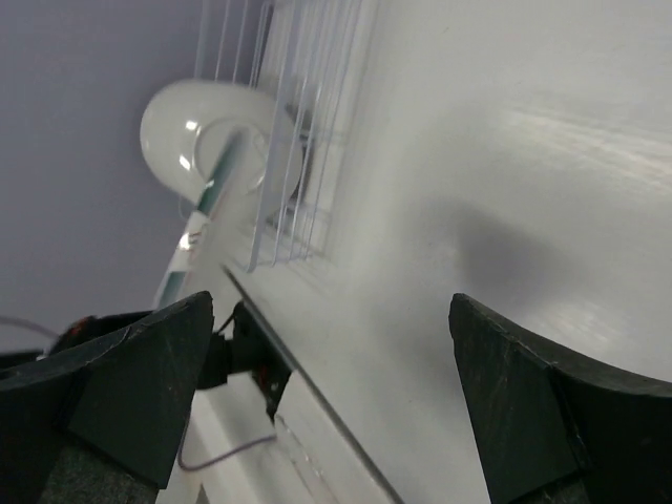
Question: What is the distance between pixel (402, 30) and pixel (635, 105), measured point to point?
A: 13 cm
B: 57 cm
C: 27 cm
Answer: C

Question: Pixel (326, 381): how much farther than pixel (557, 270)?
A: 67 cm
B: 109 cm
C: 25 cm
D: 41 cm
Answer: C

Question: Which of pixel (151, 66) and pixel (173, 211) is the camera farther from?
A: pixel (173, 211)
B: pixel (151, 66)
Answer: A

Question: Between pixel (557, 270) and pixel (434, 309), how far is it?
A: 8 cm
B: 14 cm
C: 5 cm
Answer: B

